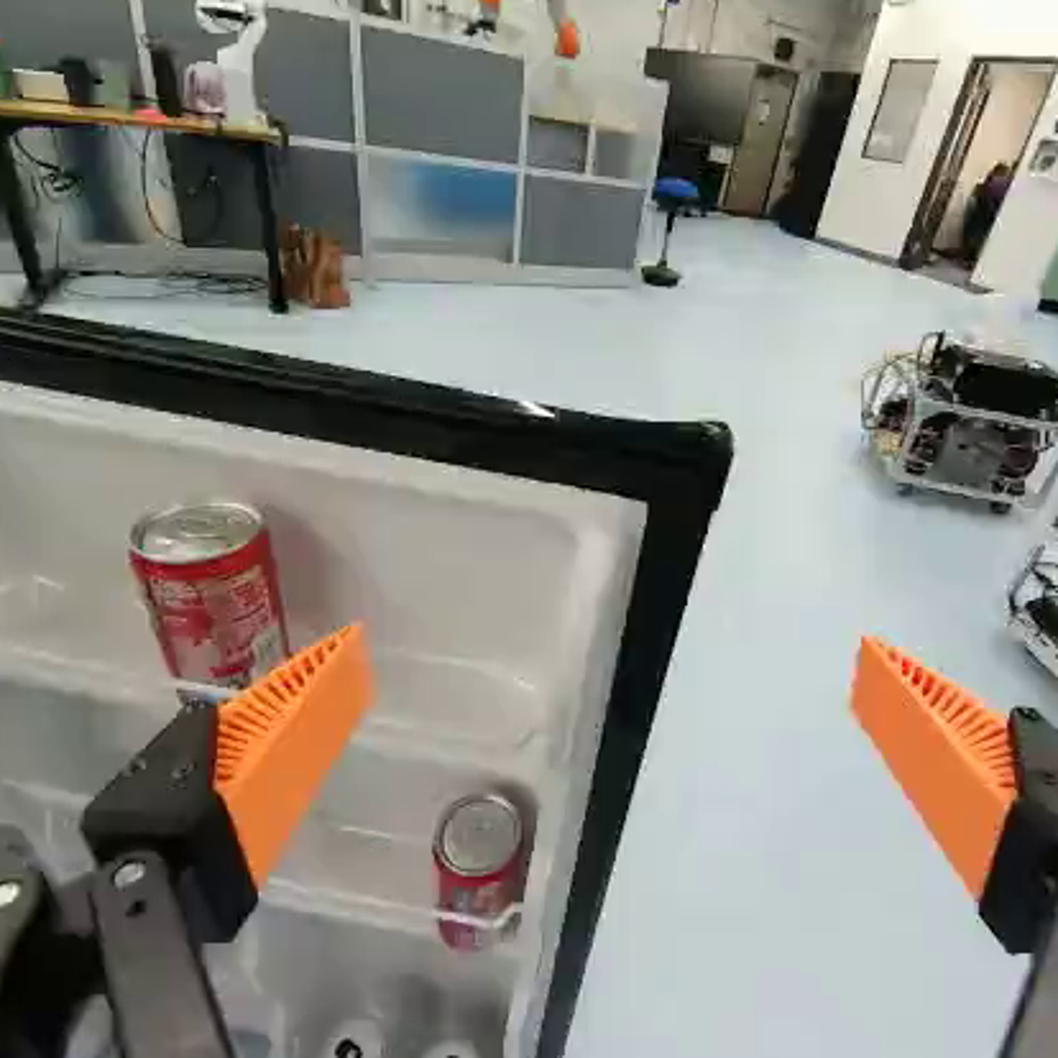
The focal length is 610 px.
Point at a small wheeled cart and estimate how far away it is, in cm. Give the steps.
Pixel: (969, 420)
Edges: (947, 493), (980, 346)
Size in pixels = sqrt((980 - 947)^2 + (493 - 346)^2) = 151 px
Actual size: about 47.7 cm
Depth = focal length * actual size / size in pixels = 610 * 47.7 / 151 = 192.7 cm
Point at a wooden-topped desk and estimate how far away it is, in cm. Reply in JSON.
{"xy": [113, 118], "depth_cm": 217.7}
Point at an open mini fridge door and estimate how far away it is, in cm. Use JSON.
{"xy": [660, 614], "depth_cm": 32.5}
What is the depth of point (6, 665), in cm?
32.9
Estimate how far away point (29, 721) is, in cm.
36.9
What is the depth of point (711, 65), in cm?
751.6
